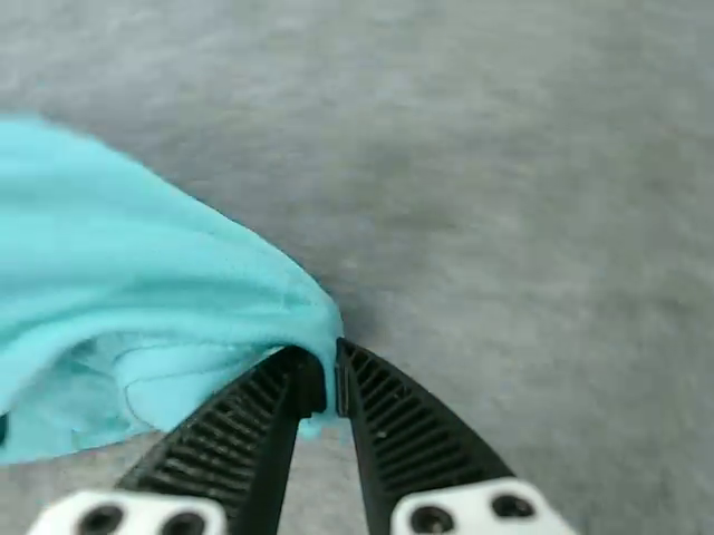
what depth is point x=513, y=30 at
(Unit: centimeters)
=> Roughly 21.9 cm.
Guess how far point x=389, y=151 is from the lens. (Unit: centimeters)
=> Point x=389, y=151 sits about 22.6 cm away.
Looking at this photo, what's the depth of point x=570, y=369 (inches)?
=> It's about 9.1 in away.
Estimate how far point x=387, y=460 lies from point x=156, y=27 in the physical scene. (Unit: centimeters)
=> Roughly 21.5 cm in a straight line.
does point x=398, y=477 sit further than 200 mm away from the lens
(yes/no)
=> no
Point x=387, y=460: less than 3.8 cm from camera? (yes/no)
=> no
